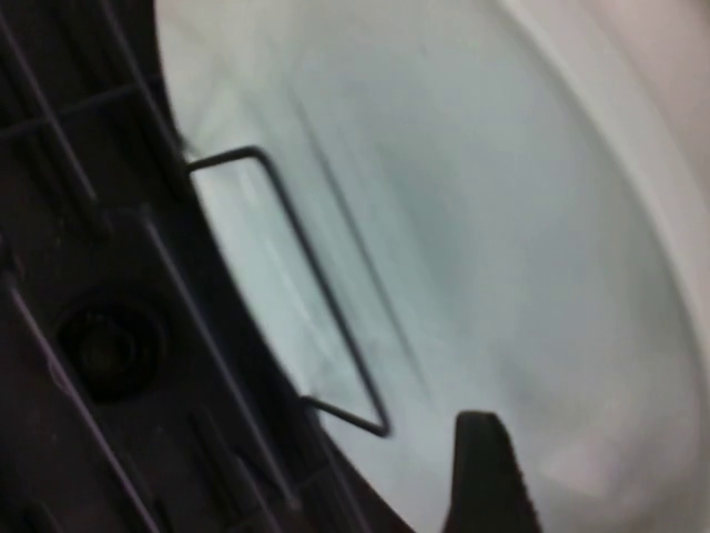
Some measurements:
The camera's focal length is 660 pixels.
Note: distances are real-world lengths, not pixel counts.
Say how far the spot at pixel [137, 327] is from the spot at pixel [270, 389]. Roughly 55 mm.
Which lies at the greater depth: the spot at pixel [203, 472] or the spot at pixel [47, 204]? The spot at pixel [203, 472].
Along the viewing direction, how far away is the spot at pixel [137, 327]? Roughly 230 mm.
Estimate the distance between the camera and the spot at pixel [351, 475]. Roughly 273 mm.
Not the pixel distance, the real one: how far is the spot at pixel [209, 468] from the spot at pixel [47, 204]? Roughly 109 mm.
How far back from the lens is the spot at pixel [28, 446]? Roughly 220 mm.
what's the real distance the spot at pixel [351, 475] to the spot at pixel [28, 446] Roughly 121 mm.
What's the z-distance of the spot at pixel [209, 468] from the camera? Roughly 247 mm.
